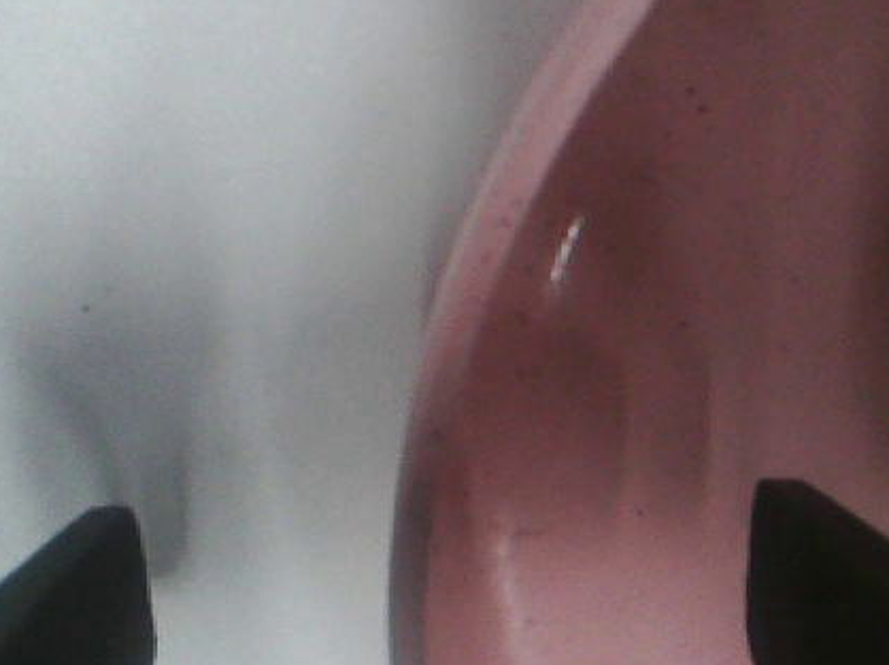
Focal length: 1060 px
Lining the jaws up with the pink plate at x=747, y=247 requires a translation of 3.7 cm right and 3.3 cm up.
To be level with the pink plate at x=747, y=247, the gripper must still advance 1.6 cm.
